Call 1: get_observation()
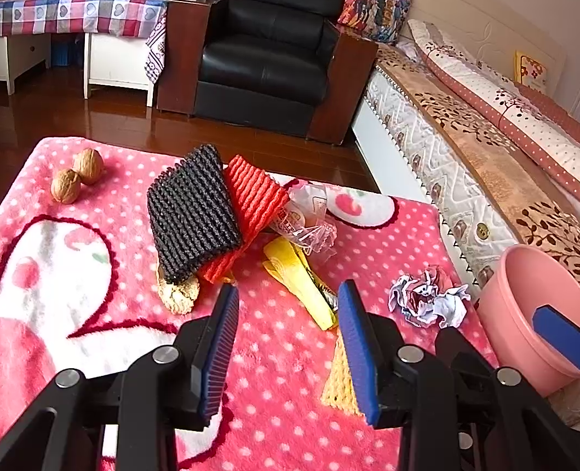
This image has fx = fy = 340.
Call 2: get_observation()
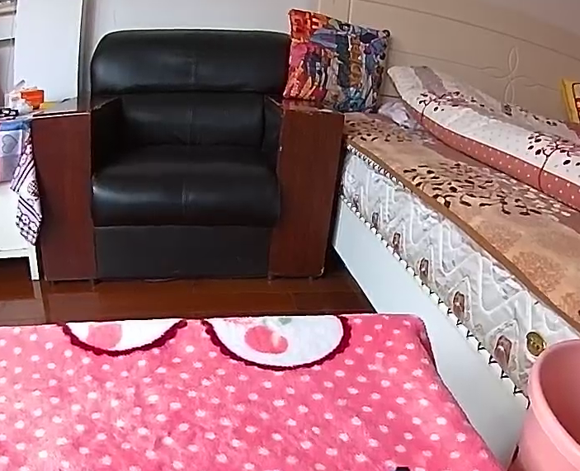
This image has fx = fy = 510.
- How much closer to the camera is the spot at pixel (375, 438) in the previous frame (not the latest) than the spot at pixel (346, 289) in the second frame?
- 54.5 in
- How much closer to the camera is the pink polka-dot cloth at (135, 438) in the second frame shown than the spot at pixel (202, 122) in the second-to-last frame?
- 45.7 in
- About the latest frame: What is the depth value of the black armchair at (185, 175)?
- approximately 58.4 in
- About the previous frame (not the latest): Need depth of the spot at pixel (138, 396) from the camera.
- approximately 2.5 in
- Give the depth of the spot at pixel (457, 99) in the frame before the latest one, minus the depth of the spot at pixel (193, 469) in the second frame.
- 31.4 in
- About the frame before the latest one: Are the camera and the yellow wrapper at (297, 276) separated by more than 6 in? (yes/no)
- yes
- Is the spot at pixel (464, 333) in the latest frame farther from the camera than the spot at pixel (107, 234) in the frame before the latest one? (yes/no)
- yes
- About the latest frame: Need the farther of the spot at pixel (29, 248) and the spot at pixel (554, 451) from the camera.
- the spot at pixel (29, 248)
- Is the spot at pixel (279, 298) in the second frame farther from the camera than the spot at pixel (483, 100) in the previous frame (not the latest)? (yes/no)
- yes
